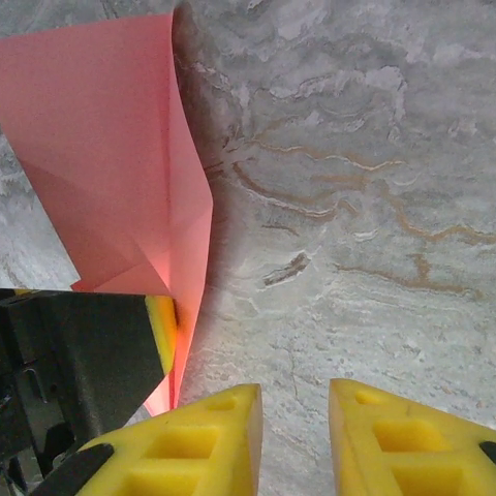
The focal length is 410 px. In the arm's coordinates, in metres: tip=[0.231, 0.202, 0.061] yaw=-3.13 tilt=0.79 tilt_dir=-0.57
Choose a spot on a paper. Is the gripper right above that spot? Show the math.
Paper: at (85, 97)
Where the gripper would land: (390, 353)
Error right in the picture ≈ -0.132 m
Error up in the picture ≈ 0.103 m
Picture right, in the arm's axes = (cos(yaw), sin(yaw)) = (cos(-3.13), sin(-3.13)) = (-1.000, -0.012)
Picture up, in the arm's axes = (-sin(yaw), cos(yaw)) = (0.012, -1.000)
Move = error right * picture right + error up * picture up = -0.132 * (-1.000, -0.012) + 0.103 * (0.012, -1.000) = (0.133, -0.101) m
Target = tip + move = (0.231, 0.202) + (0.133, -0.101) = (0.364, 0.101) m
Length of the move = sqrt(0.133^2 + (-0.101)^2) = 0.167 m
Lined up (within 0.02 m)? 0.167 >= 0.02, so no
